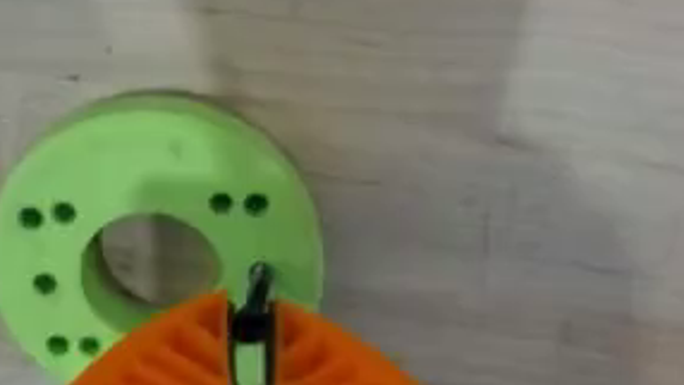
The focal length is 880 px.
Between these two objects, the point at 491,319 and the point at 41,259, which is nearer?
the point at 41,259

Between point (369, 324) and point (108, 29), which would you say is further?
point (369, 324)

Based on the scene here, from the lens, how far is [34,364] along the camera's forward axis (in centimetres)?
25.2

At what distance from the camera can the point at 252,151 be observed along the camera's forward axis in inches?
8.34

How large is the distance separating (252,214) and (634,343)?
0.120 meters

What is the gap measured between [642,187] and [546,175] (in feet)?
0.083

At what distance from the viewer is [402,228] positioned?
24.2 cm

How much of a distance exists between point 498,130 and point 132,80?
0.309ft

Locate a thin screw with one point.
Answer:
(259, 302)

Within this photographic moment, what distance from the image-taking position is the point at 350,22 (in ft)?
0.719

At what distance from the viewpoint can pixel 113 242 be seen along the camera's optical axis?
235 millimetres

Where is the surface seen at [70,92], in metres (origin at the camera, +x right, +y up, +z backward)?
(-0.070, 0.026, -0.221)

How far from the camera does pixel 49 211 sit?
213mm

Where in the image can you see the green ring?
(60, 247)

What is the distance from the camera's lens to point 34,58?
21.7 centimetres

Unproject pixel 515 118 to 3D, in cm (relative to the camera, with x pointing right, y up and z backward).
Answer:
(4.3, 1.8, -23.1)

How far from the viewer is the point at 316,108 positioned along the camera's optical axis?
0.227 meters

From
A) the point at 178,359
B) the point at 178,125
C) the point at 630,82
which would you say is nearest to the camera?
the point at 178,359

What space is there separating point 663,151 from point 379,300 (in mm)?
83
